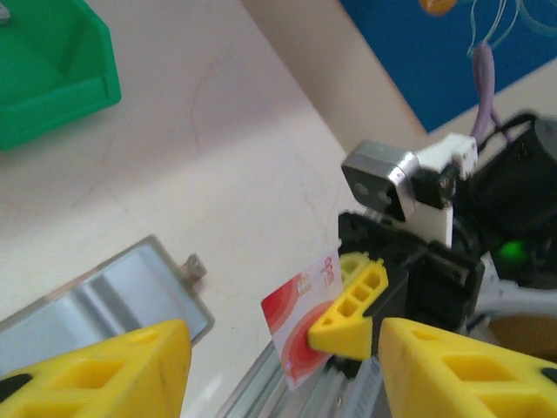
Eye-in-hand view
(1) What's the fingertip-to-target distance if the target is the red-dot card (mm)? Answer in a sentence.
Solution: The red-dot card sits 94 mm from the gripper's fingertips.
